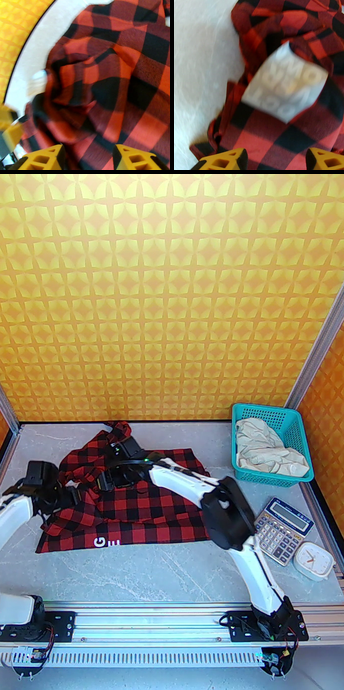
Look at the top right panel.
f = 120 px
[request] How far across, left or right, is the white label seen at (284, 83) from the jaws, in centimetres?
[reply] Right by 1.5 cm.
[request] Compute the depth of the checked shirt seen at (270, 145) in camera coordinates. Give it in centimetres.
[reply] About 12.3 cm.
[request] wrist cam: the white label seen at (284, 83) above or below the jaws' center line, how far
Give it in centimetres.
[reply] Up by 4.4 cm.
